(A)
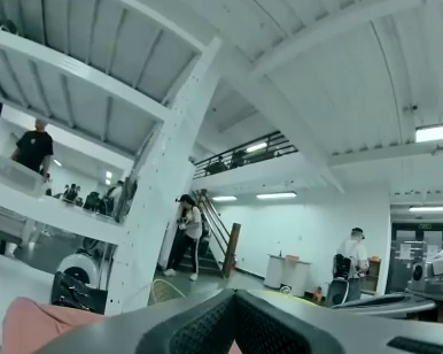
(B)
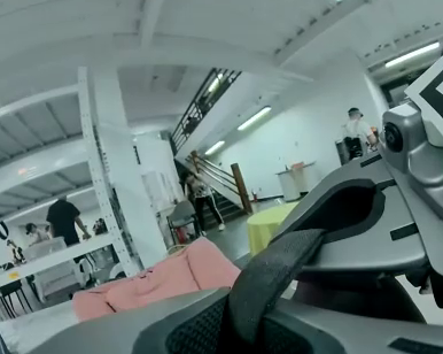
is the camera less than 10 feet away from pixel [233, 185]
no
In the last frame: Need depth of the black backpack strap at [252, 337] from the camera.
~0.2 feet
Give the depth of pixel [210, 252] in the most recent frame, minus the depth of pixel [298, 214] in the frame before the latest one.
-10.9 feet
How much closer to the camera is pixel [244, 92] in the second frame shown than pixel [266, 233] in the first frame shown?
3.4 feet
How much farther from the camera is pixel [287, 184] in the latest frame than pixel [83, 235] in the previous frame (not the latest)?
12.2 feet
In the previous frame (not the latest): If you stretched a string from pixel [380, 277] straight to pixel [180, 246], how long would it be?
~12.5 feet
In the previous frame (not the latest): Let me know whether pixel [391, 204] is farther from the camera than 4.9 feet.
yes
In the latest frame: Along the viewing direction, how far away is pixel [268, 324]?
~0.2 feet
